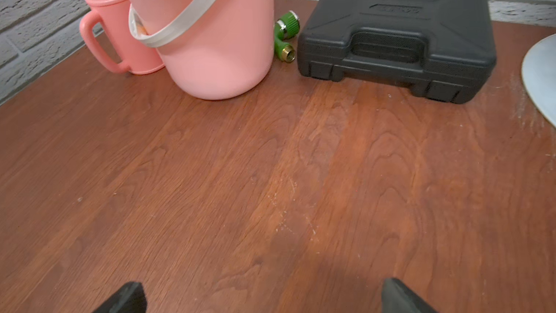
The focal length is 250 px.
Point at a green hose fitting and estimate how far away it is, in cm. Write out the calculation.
Location: (286, 28)
Edge pixels: (286, 12), (286, 62)
Apparent size = 62 - 12 = 50 px
True size ≈ 8.9 cm
Depth = focal length * true size / apparent size = 250 * 8.9 / 50 = 44.5 cm
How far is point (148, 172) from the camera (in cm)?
32.3
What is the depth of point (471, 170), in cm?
26.7
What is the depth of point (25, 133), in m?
0.404
